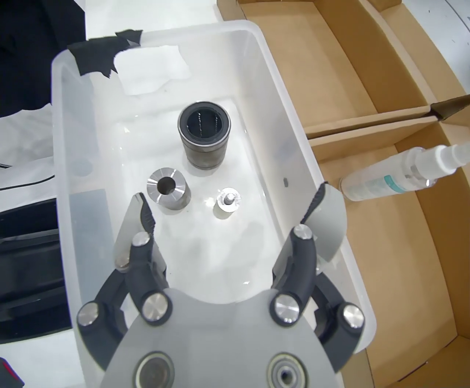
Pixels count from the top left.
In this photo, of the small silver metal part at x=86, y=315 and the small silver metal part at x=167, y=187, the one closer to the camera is the small silver metal part at x=86, y=315.
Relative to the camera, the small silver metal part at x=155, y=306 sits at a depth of 55 millimeters.
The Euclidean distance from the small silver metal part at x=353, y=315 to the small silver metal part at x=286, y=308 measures 36 millimeters.
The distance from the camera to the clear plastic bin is 230 millimeters.
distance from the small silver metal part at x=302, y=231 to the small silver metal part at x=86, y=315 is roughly 99 millimeters
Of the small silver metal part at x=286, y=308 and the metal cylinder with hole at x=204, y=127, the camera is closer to the small silver metal part.
